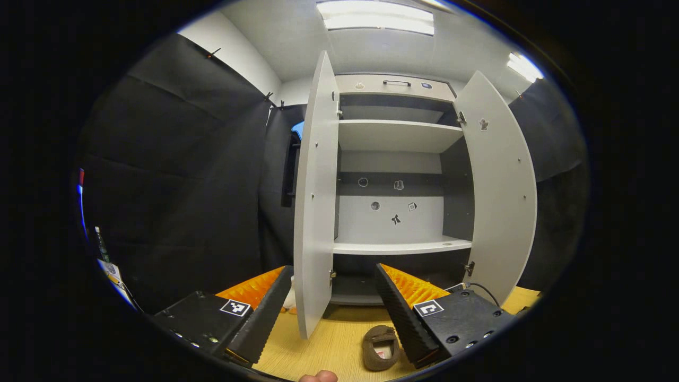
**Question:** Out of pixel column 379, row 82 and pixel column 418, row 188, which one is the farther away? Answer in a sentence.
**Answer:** I'd go with pixel column 418, row 188.

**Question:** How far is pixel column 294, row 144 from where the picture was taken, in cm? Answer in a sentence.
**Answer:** The camera is 26.0 centimeters from pixel column 294, row 144.

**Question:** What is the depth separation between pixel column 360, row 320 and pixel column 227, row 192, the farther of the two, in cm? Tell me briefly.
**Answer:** Just about 22.2 centimeters.

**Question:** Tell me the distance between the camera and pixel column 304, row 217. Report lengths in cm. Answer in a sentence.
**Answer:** It's 21.3 centimeters away.

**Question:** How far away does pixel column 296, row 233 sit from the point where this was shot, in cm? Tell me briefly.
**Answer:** 20.9 centimeters from the camera.

